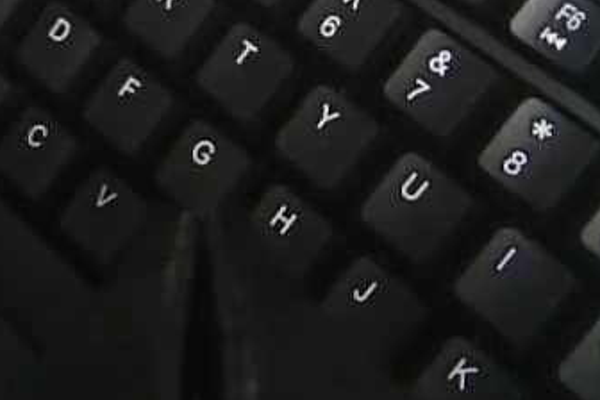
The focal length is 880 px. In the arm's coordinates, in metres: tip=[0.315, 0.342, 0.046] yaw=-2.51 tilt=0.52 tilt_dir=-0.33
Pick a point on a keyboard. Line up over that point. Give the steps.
Keyboard: pixel (156, 0)
Spot straight below the gripper: (261, 274)
Offset right in the image ≈ -0.021 m
Offset up in the image ≈ 0.050 m
Image right, in the arm's axes = (cos(yaw), sin(yaw)) = (cos(-2.51), sin(-2.51)) = (-0.807, -0.590)
Image up, in the arm's axes = (-sin(yaw), cos(yaw)) = (0.590, -0.807)
Move = offset right · image right + offset up · image up = -0.021 · (-0.807, -0.590) + 0.050 · (0.590, -0.807) = (0.046, -0.028) m
Goal = tip + move = (0.315, 0.342) + (0.046, -0.028) = (0.361, 0.314) m
Length of the move = √(0.046² + (-0.028)²) = 0.054 m
Already lined up (within 0.02 m)? 0.054 ≥ 0.02, so no
